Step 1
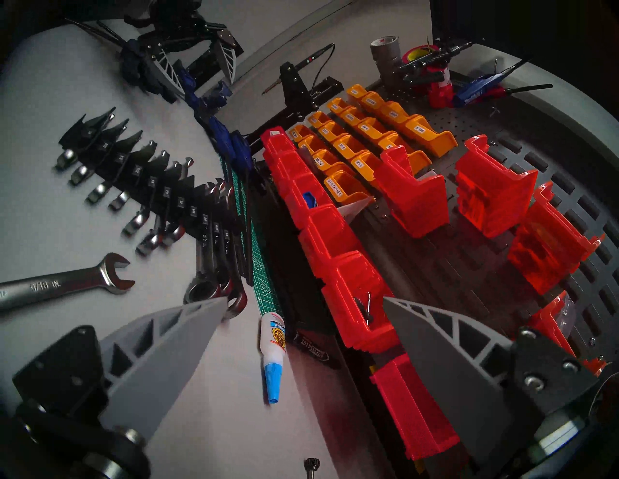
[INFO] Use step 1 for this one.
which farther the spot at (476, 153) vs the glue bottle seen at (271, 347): The spot at (476, 153).
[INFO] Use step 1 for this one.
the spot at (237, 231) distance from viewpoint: 324 mm.
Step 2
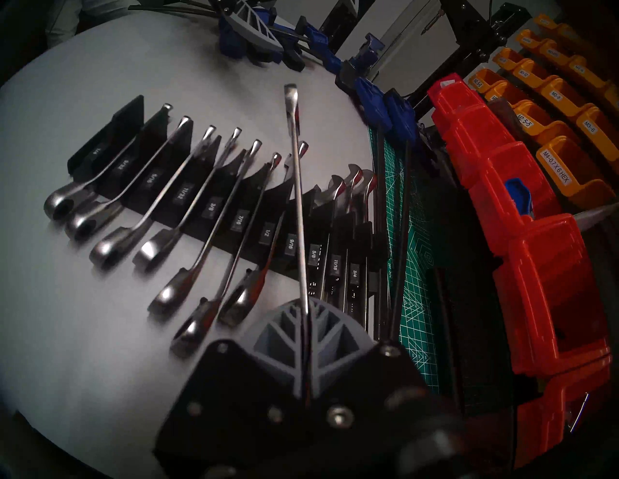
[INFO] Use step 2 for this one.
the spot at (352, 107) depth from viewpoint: 413 mm.
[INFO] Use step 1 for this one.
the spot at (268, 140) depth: 566 mm.
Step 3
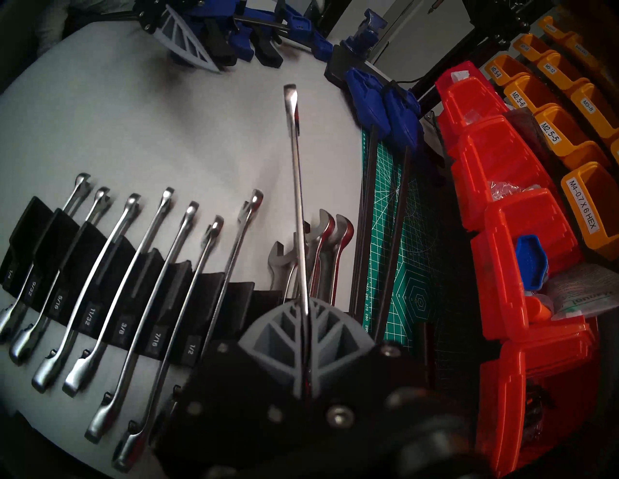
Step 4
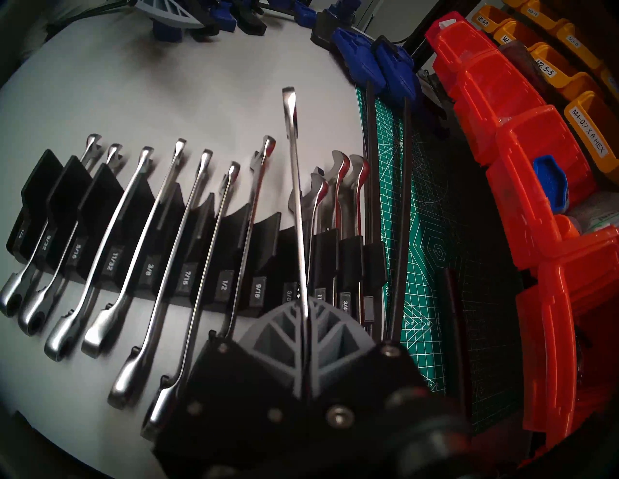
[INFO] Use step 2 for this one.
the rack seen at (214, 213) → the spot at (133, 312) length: 68 mm.
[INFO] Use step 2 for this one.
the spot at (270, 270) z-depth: 166 mm.
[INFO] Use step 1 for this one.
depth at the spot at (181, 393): 150 mm.
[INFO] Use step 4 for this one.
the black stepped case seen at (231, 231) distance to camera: 140 mm.
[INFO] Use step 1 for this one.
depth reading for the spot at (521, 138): 432 mm.
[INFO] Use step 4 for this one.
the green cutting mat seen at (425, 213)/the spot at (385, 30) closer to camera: The green cutting mat seen at (425, 213).
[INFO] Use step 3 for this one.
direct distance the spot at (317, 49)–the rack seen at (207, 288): 425 mm.
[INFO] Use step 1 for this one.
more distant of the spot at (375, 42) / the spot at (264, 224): The spot at (375, 42).
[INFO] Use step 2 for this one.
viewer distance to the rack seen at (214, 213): 137 mm.
